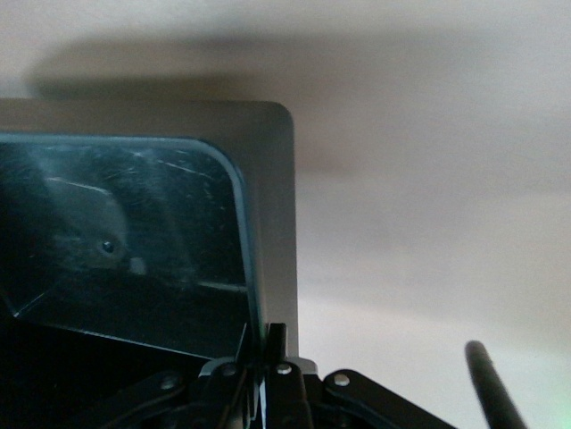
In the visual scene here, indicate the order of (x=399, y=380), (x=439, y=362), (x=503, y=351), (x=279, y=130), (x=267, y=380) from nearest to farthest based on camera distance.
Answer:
1. (x=267, y=380)
2. (x=279, y=130)
3. (x=503, y=351)
4. (x=439, y=362)
5. (x=399, y=380)

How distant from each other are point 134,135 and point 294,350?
6.40 inches

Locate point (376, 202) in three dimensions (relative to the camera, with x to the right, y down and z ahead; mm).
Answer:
(71, -11, 278)

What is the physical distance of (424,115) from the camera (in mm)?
233

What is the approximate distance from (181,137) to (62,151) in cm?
16.6

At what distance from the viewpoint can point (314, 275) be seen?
0.34m

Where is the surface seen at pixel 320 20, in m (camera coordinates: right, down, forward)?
(0.021, -0.123, 0.216)

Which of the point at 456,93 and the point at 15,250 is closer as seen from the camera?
the point at 456,93

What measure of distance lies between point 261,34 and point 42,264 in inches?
10.58

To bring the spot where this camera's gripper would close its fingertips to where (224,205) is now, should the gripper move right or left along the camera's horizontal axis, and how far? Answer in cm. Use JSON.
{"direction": "left", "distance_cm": 3.1}

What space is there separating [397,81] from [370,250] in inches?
5.59

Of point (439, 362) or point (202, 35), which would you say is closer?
point (202, 35)

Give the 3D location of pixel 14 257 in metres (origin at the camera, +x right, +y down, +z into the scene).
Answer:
(-0.233, 0.036, 0.292)

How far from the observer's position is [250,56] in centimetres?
24.1

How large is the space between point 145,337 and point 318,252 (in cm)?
16.4

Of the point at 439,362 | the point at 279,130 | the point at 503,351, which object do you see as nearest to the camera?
the point at 279,130

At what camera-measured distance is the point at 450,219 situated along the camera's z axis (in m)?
0.27

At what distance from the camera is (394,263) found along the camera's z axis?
30.5cm

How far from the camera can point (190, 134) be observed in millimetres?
114

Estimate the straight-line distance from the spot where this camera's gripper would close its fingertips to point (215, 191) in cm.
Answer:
10.4

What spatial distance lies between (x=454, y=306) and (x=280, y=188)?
0.24 m

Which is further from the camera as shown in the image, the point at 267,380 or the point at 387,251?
the point at 387,251

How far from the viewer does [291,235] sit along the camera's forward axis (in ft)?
0.62

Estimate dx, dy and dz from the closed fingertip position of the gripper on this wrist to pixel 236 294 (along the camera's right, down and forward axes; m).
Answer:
(-0.029, 0.002, 0.108)

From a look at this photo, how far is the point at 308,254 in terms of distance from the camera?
32.6 centimetres

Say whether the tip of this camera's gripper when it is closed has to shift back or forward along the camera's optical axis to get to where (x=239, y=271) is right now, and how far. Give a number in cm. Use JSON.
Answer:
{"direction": "forward", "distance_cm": 9.3}

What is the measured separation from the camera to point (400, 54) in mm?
216
